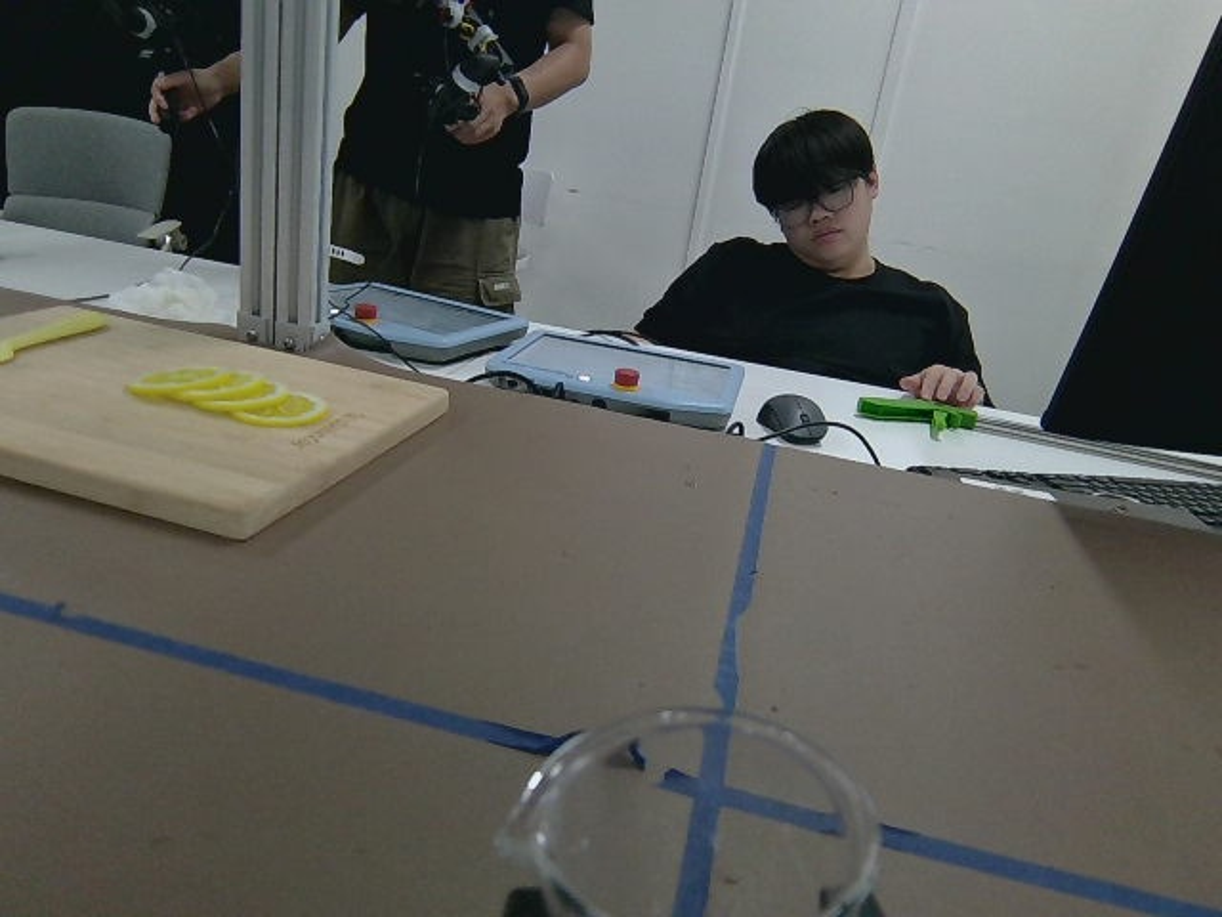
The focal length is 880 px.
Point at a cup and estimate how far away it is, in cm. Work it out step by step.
Location: (684, 810)
Endpoints: (512, 811), (873, 811)
Size in the image = 873 - 512 = 361 px
Actual size ≈ 12.2 cm
Distance from the camera = focal length * actual size / size in the image = 880 * 12.2 / 361 = 29.7 cm
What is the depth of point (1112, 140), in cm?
225.2
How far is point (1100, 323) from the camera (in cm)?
65.2
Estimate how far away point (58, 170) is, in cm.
249.5
